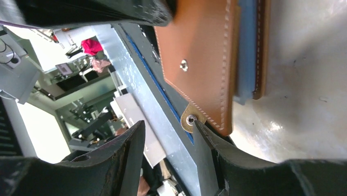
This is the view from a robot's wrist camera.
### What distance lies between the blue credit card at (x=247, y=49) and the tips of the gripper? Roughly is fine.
Approximately 9 centimeters

